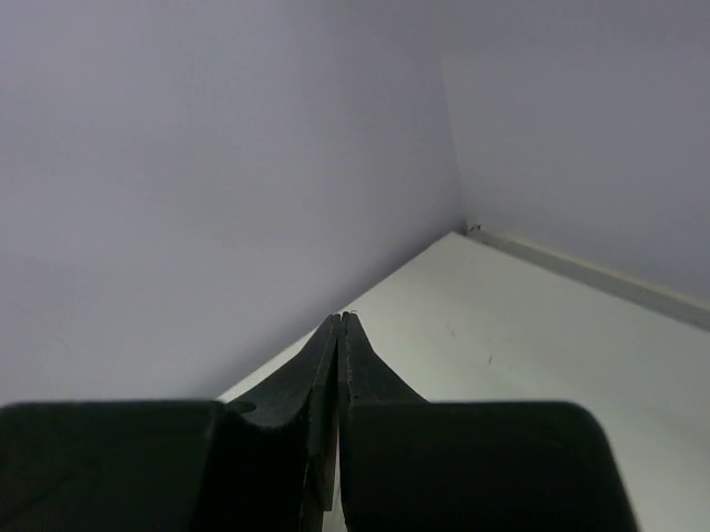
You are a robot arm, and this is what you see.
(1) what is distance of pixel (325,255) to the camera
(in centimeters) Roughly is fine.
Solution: 50 centimeters.
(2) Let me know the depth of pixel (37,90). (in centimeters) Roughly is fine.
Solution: 31 centimeters.
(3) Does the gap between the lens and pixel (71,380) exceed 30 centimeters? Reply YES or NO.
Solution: YES.
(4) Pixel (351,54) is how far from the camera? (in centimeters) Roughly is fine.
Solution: 44 centimeters.
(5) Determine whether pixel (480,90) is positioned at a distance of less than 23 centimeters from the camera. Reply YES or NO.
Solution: NO.
